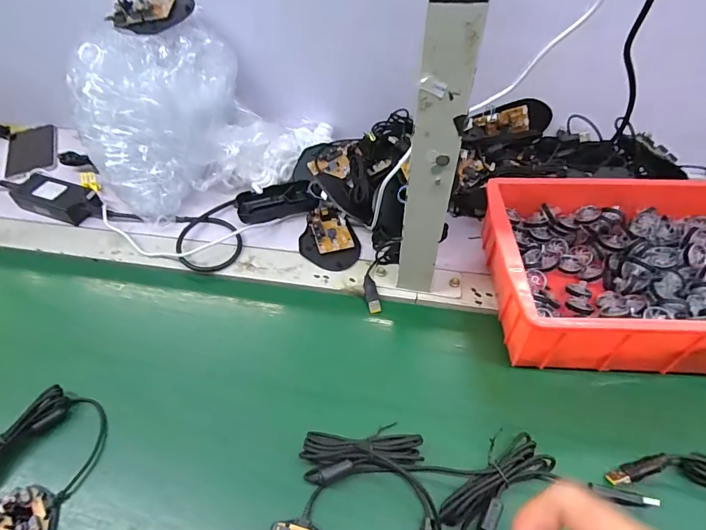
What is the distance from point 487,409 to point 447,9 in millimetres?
361

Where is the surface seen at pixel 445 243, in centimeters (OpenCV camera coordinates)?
(11.5, -2.6, 51.7)

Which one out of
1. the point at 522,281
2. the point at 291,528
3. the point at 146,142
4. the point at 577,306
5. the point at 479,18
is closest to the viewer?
the point at 479,18

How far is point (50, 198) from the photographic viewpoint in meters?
0.527

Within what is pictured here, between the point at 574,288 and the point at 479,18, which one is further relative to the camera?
the point at 574,288

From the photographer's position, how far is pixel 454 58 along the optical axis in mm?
276

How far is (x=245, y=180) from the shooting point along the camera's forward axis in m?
0.569

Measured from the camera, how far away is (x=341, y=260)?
48.9 cm

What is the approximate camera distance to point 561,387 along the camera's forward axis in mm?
408

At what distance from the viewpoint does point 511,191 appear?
462 millimetres

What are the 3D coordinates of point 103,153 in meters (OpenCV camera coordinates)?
(-0.314, -0.139, 0.497)

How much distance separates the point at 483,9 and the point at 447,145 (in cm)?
9.1

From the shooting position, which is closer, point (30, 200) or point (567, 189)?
point (567, 189)

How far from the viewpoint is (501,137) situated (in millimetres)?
567

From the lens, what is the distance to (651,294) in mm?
416

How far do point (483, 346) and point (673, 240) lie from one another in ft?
0.752

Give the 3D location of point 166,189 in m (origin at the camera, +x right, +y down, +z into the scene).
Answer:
(-0.250, -0.101, 0.532)

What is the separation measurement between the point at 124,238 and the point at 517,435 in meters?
0.499

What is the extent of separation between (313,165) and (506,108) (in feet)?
0.895

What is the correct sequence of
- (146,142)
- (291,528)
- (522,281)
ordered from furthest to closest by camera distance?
(146,142) → (522,281) → (291,528)

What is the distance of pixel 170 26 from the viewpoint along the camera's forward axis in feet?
1.612

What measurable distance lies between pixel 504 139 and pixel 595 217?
16.8 cm

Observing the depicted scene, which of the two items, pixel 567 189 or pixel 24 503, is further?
pixel 567 189
